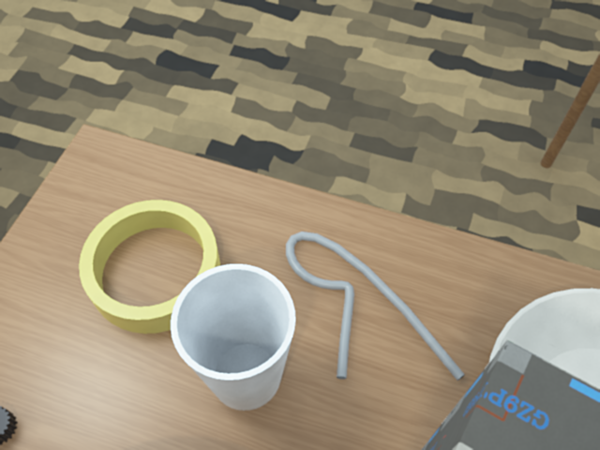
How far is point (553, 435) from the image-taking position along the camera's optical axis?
0.609 ft

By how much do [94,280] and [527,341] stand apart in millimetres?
290

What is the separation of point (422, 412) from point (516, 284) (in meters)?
0.12

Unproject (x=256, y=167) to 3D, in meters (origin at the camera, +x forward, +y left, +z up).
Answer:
(1.511, 0.108, 0.142)

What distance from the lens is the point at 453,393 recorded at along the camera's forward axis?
39.6cm

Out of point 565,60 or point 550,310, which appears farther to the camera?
point 565,60

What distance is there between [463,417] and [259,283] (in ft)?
0.53

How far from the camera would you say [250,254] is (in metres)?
0.45

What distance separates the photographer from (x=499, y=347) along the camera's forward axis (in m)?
0.39

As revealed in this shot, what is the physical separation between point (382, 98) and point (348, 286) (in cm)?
127.5

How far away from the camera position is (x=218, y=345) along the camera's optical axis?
394mm

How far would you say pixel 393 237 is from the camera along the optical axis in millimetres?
458

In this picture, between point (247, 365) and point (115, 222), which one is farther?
point (115, 222)

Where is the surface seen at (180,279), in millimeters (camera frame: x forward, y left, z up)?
(439, 86, -39)

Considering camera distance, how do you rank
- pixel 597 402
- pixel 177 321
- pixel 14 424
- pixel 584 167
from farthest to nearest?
pixel 584 167 > pixel 14 424 > pixel 177 321 > pixel 597 402

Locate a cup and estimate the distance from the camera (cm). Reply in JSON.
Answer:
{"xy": [235, 333], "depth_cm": 39.6}

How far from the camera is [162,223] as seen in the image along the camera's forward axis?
0.46m

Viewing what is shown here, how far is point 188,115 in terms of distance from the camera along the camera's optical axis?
5.248 feet
